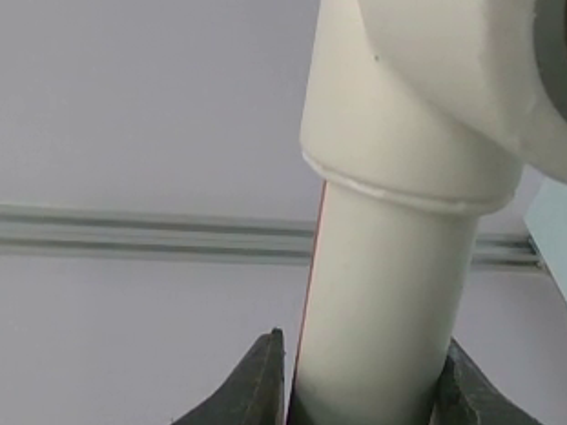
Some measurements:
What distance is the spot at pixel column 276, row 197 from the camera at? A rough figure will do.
0.67 m

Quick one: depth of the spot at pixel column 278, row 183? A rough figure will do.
0.65 m

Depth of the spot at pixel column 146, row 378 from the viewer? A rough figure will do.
0.57 m

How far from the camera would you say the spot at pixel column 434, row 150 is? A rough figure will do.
0.09 m

